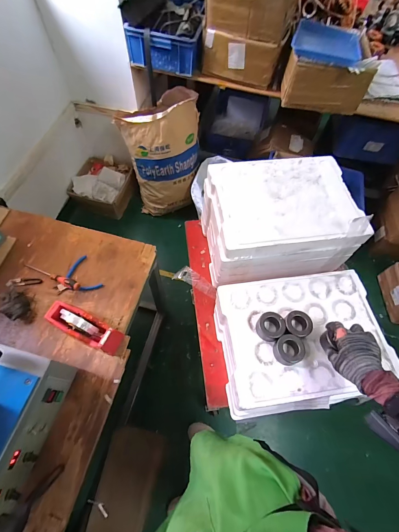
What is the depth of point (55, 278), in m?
0.866
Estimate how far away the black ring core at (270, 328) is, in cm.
62.8
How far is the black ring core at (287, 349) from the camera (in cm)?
60.3
